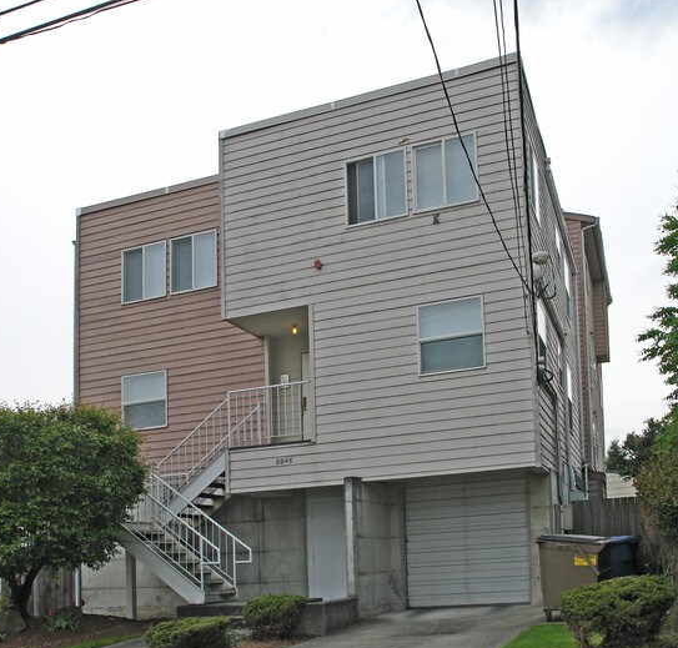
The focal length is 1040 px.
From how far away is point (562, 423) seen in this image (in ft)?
64.6

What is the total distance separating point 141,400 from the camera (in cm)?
2049

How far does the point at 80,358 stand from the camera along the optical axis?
21.4 m

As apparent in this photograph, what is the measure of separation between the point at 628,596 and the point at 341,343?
787 cm

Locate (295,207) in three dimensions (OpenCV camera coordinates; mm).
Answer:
(-755, -2004, 17950)

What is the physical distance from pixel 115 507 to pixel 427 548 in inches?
207

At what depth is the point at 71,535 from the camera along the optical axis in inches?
588

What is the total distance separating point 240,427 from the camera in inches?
739

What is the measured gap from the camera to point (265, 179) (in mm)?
18340

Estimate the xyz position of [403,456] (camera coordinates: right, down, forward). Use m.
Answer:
(1.01, 2.07, 16.21)

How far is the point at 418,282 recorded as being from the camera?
54.5 ft

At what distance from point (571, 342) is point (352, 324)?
856 centimetres

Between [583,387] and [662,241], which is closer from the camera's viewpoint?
[662,241]

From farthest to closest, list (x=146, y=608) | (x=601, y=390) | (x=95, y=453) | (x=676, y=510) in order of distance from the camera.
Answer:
(x=601, y=390), (x=146, y=608), (x=95, y=453), (x=676, y=510)

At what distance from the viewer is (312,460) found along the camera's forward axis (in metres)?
17.0

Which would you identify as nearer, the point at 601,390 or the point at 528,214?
the point at 528,214

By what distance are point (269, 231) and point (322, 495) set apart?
184 inches

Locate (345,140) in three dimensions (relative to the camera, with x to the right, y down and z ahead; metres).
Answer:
(0.11, -3.13, 17.74)

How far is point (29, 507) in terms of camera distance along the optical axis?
14.6 metres

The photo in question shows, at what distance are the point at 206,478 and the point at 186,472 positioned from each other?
1.25 meters

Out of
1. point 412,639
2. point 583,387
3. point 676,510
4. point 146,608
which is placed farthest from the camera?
point 583,387

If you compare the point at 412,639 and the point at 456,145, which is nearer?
the point at 412,639

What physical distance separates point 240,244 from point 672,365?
7.96 meters
